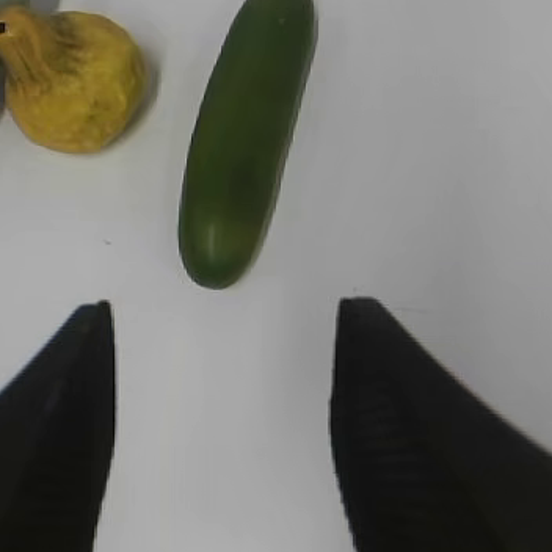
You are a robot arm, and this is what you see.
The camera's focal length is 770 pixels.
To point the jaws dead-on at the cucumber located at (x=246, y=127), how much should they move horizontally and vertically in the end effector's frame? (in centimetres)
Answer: 1.6 centimetres right; 5.0 centimetres down
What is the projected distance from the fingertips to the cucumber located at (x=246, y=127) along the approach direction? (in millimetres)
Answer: 247 millimetres
